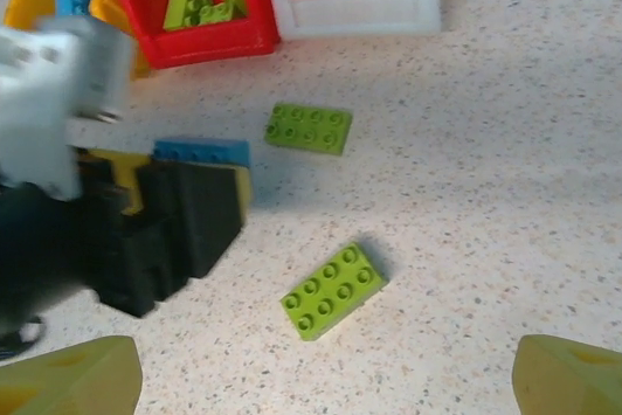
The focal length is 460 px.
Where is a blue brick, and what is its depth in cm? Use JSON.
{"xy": [182, 149], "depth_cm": 28.2}
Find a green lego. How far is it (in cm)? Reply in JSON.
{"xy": [338, 288], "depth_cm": 28.4}
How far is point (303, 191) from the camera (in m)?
0.338
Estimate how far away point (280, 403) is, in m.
0.301
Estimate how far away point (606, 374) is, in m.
0.071
